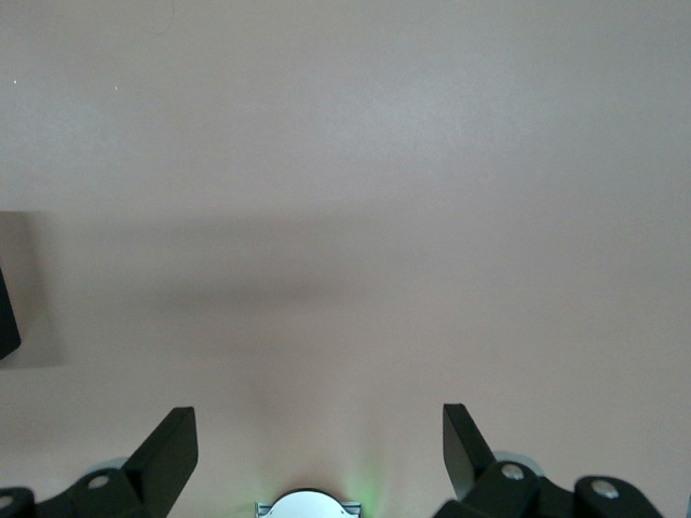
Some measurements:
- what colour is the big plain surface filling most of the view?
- It's a light greyish beige.
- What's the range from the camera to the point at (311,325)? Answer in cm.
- 66cm
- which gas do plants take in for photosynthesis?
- They take in carbon dioxide.
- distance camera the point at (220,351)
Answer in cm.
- 67cm
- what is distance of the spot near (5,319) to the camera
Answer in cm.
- 63cm
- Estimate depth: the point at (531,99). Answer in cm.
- 58cm
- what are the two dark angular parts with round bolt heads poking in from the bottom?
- They look like the gripper's own fingers.
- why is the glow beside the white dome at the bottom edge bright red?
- It isn't red, the glow next to the dome is green.
